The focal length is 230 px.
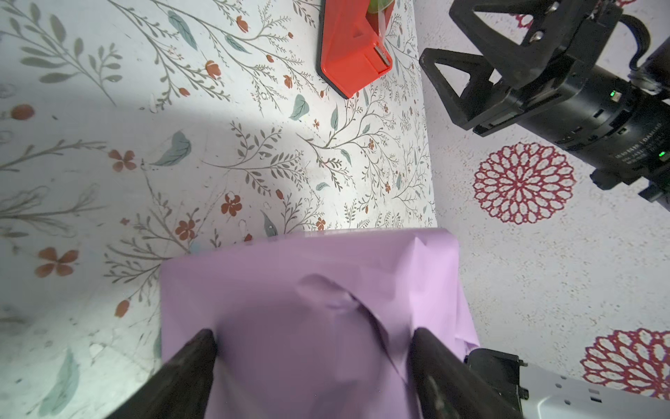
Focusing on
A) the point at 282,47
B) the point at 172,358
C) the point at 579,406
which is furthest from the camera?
the point at 579,406

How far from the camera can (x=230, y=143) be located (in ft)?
0.57

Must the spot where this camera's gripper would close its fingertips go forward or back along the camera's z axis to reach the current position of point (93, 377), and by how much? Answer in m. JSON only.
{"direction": "forward", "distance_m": 0.019}

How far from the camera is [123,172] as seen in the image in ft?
0.42

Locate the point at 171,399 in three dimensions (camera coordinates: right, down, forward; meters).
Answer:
(-0.042, 0.051, 0.067)

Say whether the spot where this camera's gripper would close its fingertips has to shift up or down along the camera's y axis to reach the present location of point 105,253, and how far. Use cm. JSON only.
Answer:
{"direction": "up", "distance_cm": 2.8}

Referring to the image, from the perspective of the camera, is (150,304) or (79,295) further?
(150,304)

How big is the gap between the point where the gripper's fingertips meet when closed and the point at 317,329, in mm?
22

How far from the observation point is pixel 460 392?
63 mm

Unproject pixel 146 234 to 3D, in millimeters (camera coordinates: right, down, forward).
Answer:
(-97, 15, 133)

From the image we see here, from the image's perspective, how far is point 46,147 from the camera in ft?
0.35

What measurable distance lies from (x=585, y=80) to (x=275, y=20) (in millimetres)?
233

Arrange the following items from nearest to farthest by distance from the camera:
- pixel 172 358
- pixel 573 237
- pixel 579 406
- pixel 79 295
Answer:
pixel 172 358, pixel 79 295, pixel 579 406, pixel 573 237

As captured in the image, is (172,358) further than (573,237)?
No

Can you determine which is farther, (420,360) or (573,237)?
(573,237)

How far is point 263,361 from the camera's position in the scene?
84 millimetres

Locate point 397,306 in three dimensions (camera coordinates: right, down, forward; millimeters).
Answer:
(28, 33, 83)

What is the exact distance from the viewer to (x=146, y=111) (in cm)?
13.7

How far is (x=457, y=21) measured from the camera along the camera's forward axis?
176 mm

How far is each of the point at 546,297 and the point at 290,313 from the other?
662mm

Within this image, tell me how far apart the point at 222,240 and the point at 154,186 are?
51 millimetres

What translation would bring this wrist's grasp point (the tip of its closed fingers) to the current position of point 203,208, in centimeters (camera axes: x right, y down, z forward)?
(-7.7, -5.0, 6.1)

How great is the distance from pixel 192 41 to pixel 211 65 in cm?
1.6

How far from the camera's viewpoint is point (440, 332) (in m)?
0.10

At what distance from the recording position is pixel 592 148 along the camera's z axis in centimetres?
18.3

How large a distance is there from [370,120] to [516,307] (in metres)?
0.53

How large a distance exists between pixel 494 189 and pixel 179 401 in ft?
2.18
